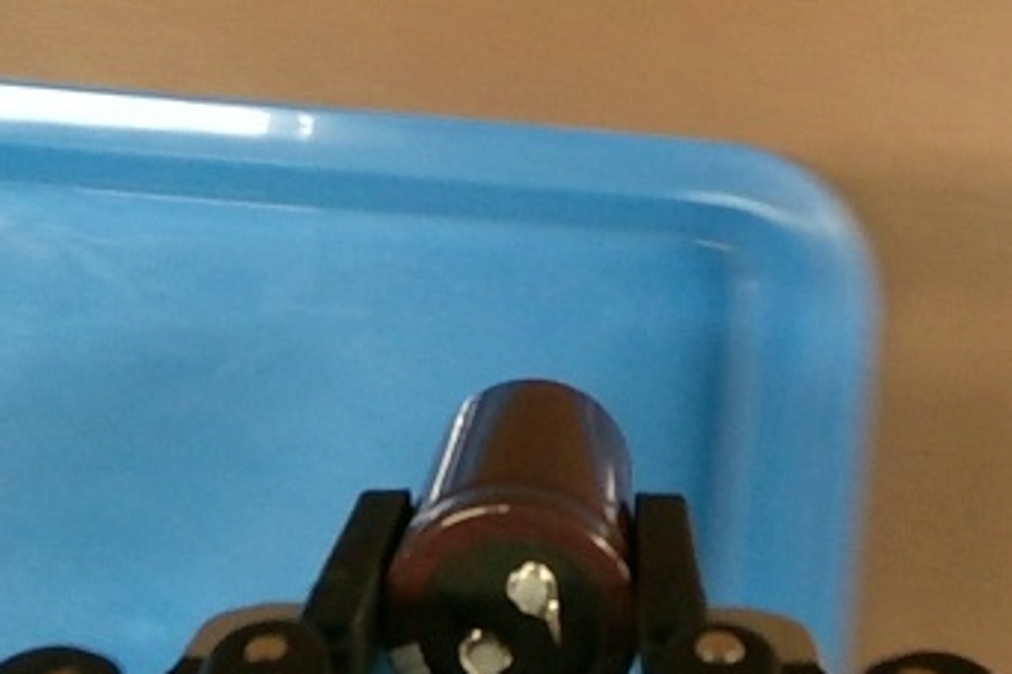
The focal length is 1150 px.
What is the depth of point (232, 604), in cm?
28.5
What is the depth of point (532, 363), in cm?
29.2
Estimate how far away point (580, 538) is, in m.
0.13
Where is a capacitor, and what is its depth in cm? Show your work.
Position in the image: (520, 547)
Edge pixels: (393, 559), (630, 559)
Size in pixels = 630 - 393 = 237 px
Actual size: about 2.8 cm
Depth = focal length * actual size / size in pixels = 1150 * 2.8 / 237 = 13.6 cm
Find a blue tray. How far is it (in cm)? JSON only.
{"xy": [78, 334], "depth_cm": 28.1}
